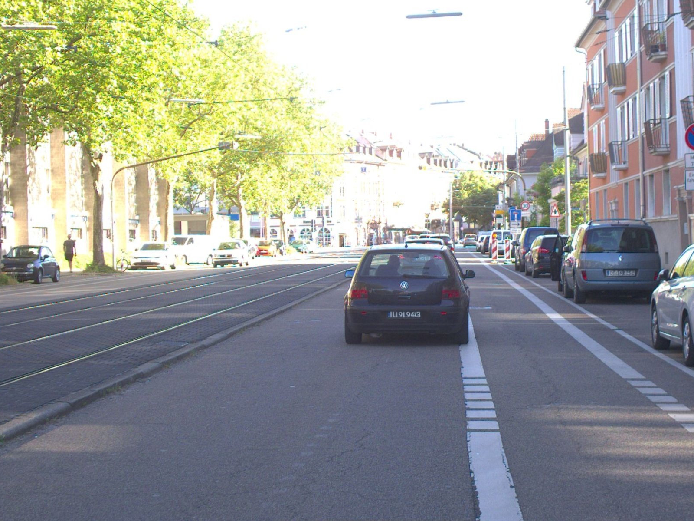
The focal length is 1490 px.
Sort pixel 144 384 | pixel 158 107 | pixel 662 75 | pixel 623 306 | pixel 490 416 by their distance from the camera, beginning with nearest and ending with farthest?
pixel 490 416
pixel 144 384
pixel 623 306
pixel 662 75
pixel 158 107

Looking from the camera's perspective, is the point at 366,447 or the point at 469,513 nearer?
the point at 469,513

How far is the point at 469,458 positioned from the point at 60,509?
3.08 m

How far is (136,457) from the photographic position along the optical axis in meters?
10.2

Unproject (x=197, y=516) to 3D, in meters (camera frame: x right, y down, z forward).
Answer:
(-0.83, 1.40, 8.23)

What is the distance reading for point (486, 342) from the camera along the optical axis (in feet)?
67.6

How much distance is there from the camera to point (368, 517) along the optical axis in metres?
8.15

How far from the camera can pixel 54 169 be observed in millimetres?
78382

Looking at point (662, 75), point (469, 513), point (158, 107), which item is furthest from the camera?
point (158, 107)

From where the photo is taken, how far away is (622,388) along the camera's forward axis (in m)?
14.8

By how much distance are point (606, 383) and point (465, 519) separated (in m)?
7.60

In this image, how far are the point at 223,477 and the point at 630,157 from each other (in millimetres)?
55446

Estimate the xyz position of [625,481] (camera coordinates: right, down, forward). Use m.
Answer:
(1.74, 1.37, 9.29)

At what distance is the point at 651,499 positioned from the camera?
8.66 meters

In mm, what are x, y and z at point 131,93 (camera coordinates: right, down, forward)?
(-8384, -6473, 57908)

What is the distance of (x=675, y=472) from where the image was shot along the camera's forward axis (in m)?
9.69

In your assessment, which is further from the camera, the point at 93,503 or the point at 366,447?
the point at 366,447

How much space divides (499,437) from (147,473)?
292 centimetres

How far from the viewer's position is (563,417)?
1242 centimetres

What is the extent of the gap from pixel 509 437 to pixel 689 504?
2.74 metres

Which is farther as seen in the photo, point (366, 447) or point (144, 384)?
point (144, 384)

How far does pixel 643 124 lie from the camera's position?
193 feet

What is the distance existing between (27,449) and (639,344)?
456 inches
